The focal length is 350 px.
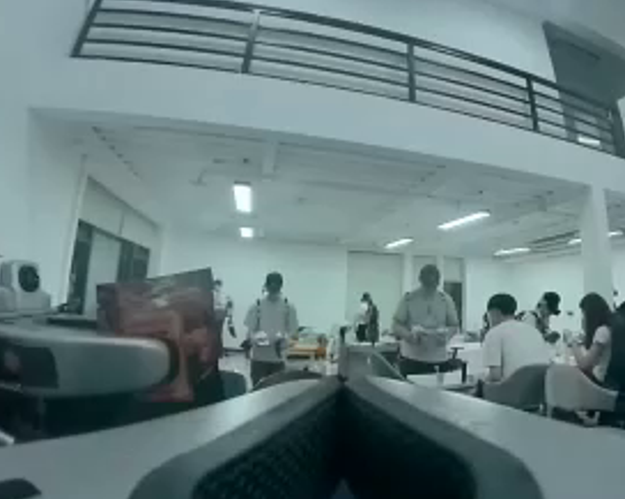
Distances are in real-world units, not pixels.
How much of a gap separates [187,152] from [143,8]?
156.1 cm

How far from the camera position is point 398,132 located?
9.063 ft

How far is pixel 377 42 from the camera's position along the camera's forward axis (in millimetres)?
3106

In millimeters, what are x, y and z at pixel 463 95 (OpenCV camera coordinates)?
(1571, -1588, 3182)

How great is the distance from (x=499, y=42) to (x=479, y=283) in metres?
4.720

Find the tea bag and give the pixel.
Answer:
(152, 306)

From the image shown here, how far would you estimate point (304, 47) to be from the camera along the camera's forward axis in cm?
291.4

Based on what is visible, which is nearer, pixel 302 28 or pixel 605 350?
pixel 605 350

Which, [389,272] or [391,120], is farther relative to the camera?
[389,272]

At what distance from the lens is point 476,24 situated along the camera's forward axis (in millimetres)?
3541

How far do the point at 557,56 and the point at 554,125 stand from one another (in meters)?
3.200

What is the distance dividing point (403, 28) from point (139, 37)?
9.119 feet

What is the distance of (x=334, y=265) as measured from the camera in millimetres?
6669

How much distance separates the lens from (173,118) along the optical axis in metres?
2.478

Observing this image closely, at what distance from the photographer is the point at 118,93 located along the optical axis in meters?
2.414

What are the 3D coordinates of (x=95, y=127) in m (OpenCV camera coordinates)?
(-2.234, -1.174, 3.106)

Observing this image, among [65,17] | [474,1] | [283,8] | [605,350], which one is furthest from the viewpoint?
[474,1]

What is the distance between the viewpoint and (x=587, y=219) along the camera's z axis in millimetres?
3290
